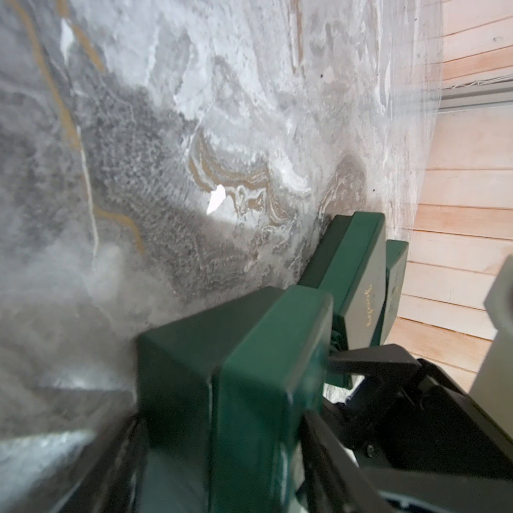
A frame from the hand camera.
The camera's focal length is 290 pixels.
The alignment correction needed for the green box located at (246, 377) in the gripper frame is one centimetre right and three centimetres up.
